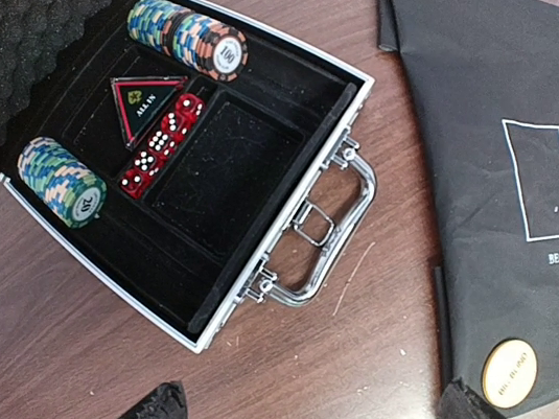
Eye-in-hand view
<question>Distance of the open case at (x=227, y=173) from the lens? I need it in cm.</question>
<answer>About 23.7 centimetres from the camera.</answer>
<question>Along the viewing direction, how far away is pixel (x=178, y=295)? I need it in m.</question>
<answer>Estimated at 0.218 metres.</answer>
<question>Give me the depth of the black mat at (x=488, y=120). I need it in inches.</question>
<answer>9.0 inches.</answer>
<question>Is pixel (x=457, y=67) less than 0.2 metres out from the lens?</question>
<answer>Nope.</answer>
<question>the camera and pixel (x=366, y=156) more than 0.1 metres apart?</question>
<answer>Yep.</answer>
